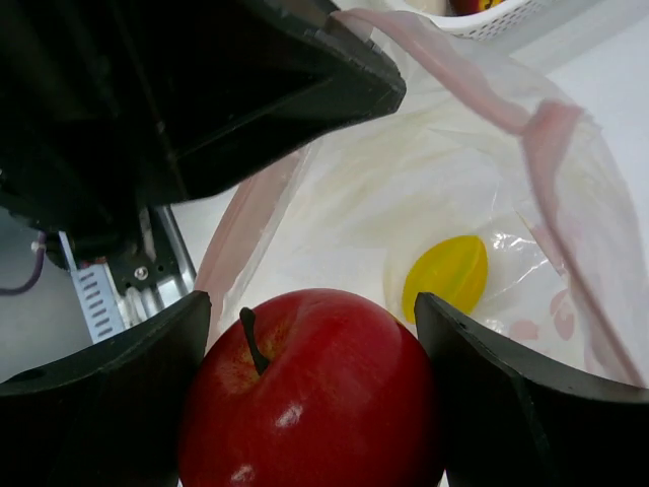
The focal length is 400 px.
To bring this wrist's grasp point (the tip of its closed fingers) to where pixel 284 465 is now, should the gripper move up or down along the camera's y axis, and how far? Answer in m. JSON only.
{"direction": "down", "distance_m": 0.025}

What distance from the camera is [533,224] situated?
37.6 centimetres

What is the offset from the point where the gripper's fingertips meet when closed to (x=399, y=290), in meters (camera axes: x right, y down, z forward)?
(0.077, 0.023, 0.243)

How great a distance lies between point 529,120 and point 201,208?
0.356 meters

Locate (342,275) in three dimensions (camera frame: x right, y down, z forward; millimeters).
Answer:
(18, 29, 403)

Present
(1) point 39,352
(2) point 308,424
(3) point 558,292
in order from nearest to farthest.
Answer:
(2) point 308,424, (3) point 558,292, (1) point 39,352

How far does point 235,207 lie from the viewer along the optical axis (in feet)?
1.407

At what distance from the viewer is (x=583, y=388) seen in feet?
0.235

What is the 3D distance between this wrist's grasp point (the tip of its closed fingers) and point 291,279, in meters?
0.263

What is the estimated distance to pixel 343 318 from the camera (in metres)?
0.108

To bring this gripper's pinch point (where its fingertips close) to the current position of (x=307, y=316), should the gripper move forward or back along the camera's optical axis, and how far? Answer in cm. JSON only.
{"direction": "back", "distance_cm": 3.8}

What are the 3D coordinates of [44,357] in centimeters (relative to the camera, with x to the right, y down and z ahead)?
(-31.3, 12.4, 43.9)

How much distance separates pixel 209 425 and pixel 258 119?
79mm

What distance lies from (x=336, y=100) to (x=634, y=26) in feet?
1.510

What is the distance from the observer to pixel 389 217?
1.330 ft

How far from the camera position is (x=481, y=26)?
354 millimetres

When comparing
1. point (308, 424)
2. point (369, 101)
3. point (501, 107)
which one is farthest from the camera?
point (501, 107)

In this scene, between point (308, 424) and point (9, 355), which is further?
point (9, 355)

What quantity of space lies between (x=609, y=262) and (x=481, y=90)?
0.679ft

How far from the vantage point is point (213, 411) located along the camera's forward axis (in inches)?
3.69

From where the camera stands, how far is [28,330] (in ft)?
1.468

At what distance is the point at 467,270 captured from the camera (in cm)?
35.7

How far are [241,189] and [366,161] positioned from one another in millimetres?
137

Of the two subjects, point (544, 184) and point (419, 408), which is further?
point (544, 184)

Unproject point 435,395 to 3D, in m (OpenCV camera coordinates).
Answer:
(0.031, 0.041, 0.109)

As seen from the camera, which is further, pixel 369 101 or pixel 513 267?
pixel 513 267

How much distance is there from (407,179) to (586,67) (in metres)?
0.216
